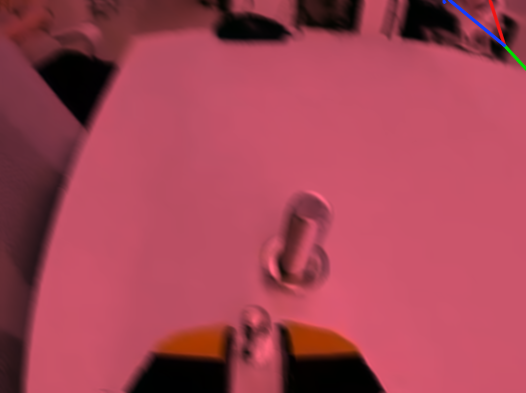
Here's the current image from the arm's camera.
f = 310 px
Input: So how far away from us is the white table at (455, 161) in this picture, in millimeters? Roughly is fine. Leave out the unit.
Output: 274
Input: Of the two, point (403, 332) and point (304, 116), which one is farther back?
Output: point (304, 116)
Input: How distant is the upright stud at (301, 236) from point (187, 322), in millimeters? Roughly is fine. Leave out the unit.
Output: 83
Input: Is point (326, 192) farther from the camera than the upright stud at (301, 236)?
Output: Yep
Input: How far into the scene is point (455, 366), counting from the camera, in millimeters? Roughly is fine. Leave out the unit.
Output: 147
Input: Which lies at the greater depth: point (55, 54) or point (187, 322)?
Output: point (55, 54)
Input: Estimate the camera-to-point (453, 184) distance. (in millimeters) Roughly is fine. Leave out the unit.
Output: 252
